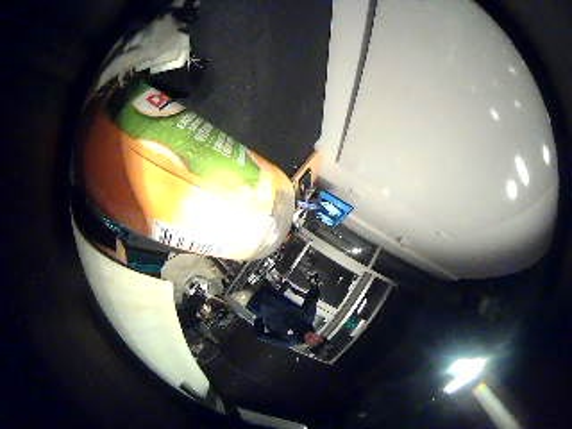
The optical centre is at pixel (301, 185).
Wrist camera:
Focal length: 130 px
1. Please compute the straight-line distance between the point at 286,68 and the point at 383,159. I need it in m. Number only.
0.72
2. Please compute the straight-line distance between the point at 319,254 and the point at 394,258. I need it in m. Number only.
1.35
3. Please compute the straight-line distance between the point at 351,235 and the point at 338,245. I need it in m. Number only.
0.27
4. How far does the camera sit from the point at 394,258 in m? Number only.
1.99
